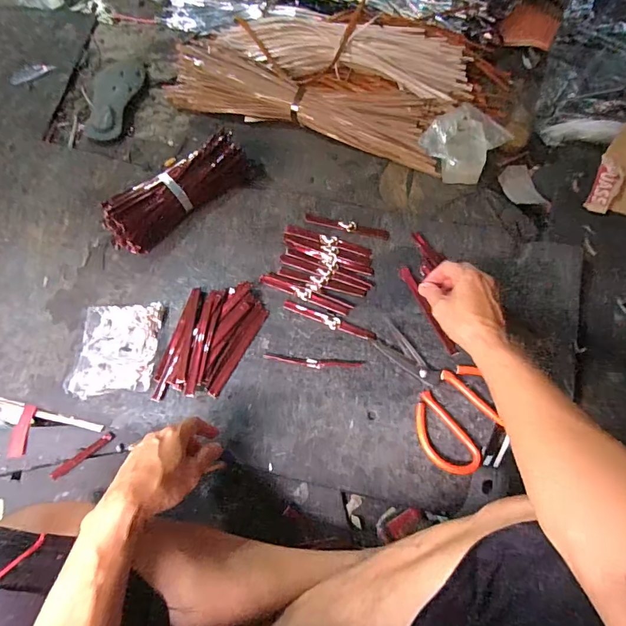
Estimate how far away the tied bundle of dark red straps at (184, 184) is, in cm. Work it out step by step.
Endpoints: (111, 236), (245, 154)
Real size ~ 25.4 cm
Size in pixels = sqrt((245 - 111)**2 + (236 - 154)**2) = 157 px
Focal length ~ 420 px
Depth = focal length * real size / size in pixels = 420 * 25.4 / 157 = 67.9 cm
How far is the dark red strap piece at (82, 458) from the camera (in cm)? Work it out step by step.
Endpoints: (51, 477), (113, 433)
Real size ~ 10.3 cm
Size in pixels = sqrt((113 - 51)**2 + (477 - 433)**2) = 76 px
Depth = focal length * real size / size in pixels = 420 * 10.3 / 76 = 56.9 cm
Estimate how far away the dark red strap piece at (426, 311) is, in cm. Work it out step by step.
Endpoints: (401, 267), (455, 354)
Real size ~ 14.9 cm
Size in pixels = sqrt((455 - 401)**2 + (354 - 267)**2) = 102 px
Depth = focal length * real size / size in pixels = 420 * 14.9 / 102 = 61.4 cm
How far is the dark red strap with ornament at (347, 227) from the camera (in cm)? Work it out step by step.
Endpoints: (305, 218), (389, 235)
Real size ~ 13.7 cm
Size in pixels = sqrt((389 - 305)**2 + (235 - 218)**2) = 86 px
Depth = focal length * real size / size in pixels = 420 * 13.7 / 86 = 66.9 cm
